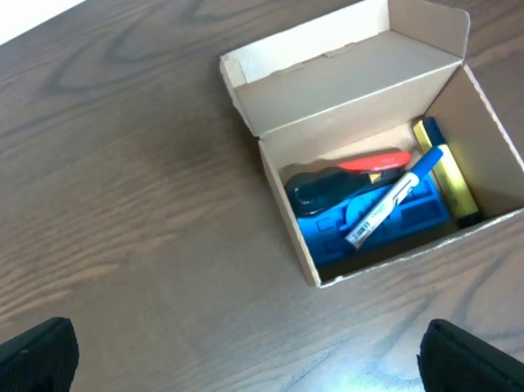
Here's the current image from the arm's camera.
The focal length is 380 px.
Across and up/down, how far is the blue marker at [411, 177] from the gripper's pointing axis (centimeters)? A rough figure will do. 16 centimeters to the right / 6 centimeters down
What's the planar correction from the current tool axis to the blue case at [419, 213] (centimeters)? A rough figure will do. 17 centimeters to the right / 10 centimeters down
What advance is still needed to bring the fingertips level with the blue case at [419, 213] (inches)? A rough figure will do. ~10 inches
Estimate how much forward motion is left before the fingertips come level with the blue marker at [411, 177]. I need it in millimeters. ~266 millimeters
